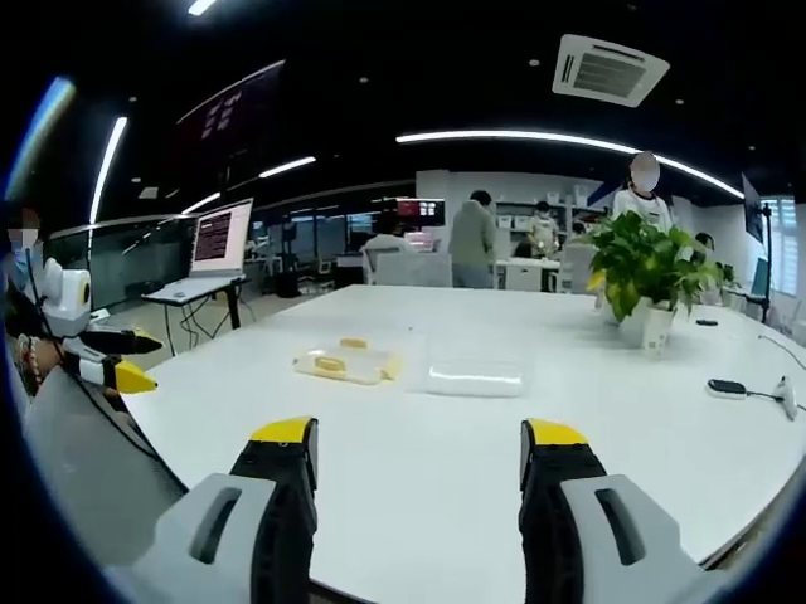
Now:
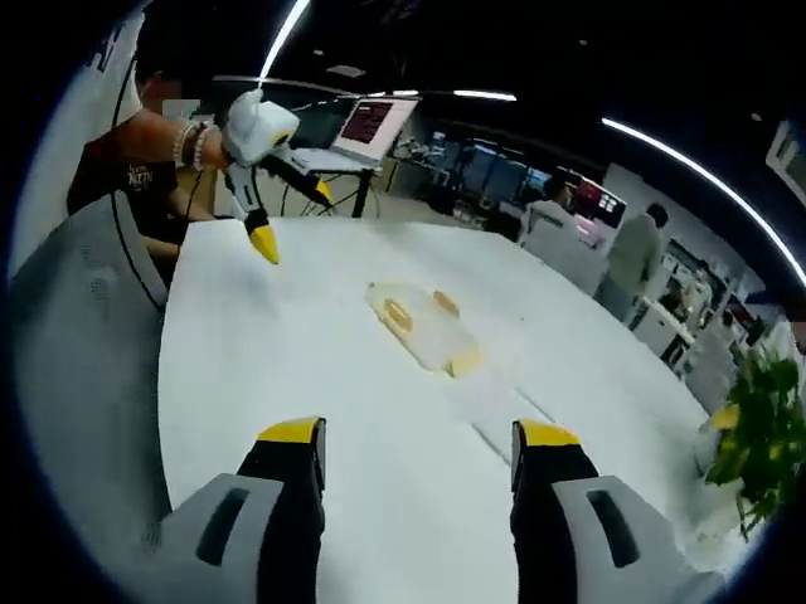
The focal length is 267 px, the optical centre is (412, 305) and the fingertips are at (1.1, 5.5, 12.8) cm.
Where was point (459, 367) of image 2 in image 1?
[392, 372]
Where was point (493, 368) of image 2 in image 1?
[414, 360]
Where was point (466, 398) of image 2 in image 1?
[410, 384]
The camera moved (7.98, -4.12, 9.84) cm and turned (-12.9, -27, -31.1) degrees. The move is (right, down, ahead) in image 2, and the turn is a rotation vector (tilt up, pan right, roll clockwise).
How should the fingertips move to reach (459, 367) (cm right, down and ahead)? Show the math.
Same point in image 1: (392, 372)
Lens distortion: too large to triangulate
Estimated depth ≈ 33.6 cm
Right of the camera ≈ 6.1 cm
Down from the camera ≈ 8.0 cm
From the fingertips = (right, down, depth) - fingertips = (6.1, 8.0, 33.6) - (1.1, 5.5, 12.8) = (5.0, 2.5, 20.8) cm
Between the fingers? no
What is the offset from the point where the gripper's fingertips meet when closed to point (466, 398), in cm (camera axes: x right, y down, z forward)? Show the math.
Same point in image 1: (410, 384)
Lens distortion: too large to triangulate
Estimated depth ≈ 29.5 cm
Right of the camera ≈ 6.3 cm
Down from the camera ≈ 10.8 cm
From the fingertips = (right, down, depth) - fingertips = (6.3, 10.8, 29.5) - (1.1, 5.5, 12.8) = (5.2, 5.3, 16.7) cm
Between the fingers? no
